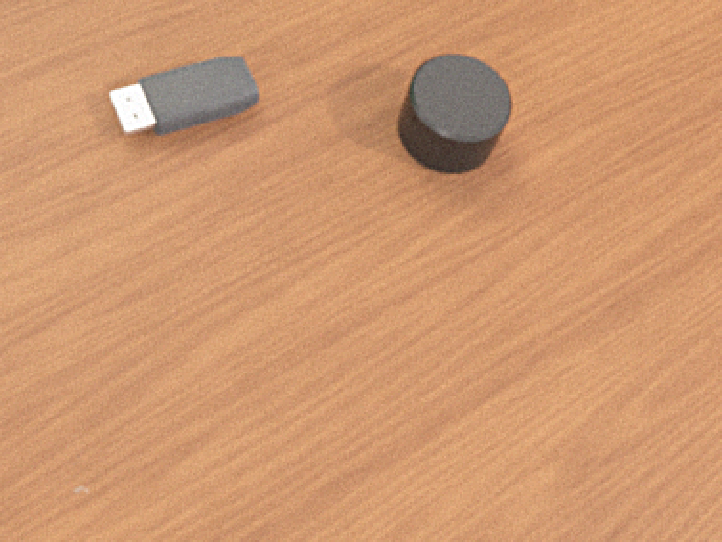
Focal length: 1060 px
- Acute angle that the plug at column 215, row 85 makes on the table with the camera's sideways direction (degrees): 25
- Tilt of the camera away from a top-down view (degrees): 27
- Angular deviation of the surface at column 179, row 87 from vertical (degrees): 90
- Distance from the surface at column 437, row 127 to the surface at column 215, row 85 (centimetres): 6.8
